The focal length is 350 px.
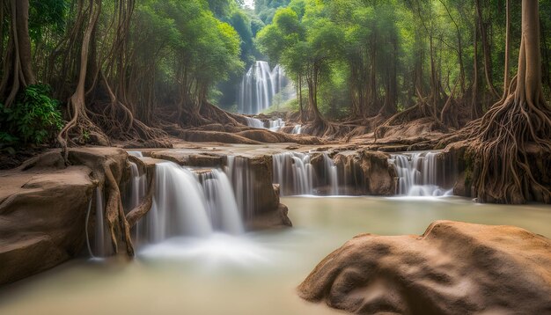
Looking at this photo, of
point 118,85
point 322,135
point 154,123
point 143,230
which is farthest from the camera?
point 322,135

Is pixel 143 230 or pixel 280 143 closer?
pixel 143 230

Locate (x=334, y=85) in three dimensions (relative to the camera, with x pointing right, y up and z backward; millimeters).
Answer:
(4761, 5748, -28203)

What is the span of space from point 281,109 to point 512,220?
1154 inches

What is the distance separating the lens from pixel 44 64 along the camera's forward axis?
1135cm

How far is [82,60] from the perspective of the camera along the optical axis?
35.1 feet

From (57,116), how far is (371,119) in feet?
56.2

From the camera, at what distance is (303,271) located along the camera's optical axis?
166 inches

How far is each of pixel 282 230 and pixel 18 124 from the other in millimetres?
4824

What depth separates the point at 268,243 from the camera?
18.1 feet

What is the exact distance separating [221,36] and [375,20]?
10272 millimetres

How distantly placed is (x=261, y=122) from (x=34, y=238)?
79.5 feet

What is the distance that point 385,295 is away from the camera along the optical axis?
8.07ft

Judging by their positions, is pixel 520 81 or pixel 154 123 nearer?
pixel 520 81

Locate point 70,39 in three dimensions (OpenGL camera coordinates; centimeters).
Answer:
(-628, 363, -1080)

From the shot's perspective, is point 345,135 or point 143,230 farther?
point 345,135

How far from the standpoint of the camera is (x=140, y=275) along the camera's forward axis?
404 centimetres

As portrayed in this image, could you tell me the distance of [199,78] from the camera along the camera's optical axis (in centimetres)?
2280

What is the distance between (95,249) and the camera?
15.4 feet

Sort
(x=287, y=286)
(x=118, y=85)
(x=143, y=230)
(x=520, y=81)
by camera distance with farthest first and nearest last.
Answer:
(x=118, y=85) > (x=520, y=81) > (x=143, y=230) > (x=287, y=286)

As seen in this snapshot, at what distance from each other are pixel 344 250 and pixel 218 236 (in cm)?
357

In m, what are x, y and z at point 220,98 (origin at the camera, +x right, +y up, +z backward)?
(-6.12, 6.61, -39.16)

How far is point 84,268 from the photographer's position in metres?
4.18
